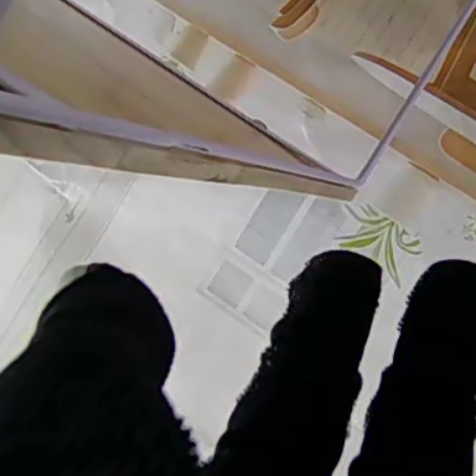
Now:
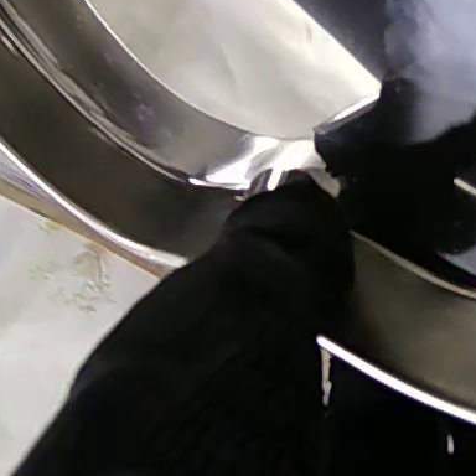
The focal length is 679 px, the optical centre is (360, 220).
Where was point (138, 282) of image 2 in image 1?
hidden
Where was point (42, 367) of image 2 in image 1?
[173, 230]
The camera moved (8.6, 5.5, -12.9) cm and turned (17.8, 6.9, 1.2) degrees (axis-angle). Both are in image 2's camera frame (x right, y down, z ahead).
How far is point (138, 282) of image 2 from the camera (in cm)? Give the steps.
In image 1: hidden, so can't triangulate
Estimated depth ≈ 76.5 cm
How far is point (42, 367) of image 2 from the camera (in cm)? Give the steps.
In image 1: (173, 230)
Lens distortion: small
Without the rotation = (173, 230) rotated by (-17.8, -6.9, -1.2) degrees = (70, 460)
Disparity in y = 460 − 367 = 93 px
Pixels from centre = 460 − 220 = 240 px
Depth = (focal length × move down − pixels from centre × move ahead) / disparity = (679 × 5.5 − 240 × (-12.9)) / 93 = (3734.5 − (-3096)) / 93 = 6830.5 / 93 = 73.4 cm
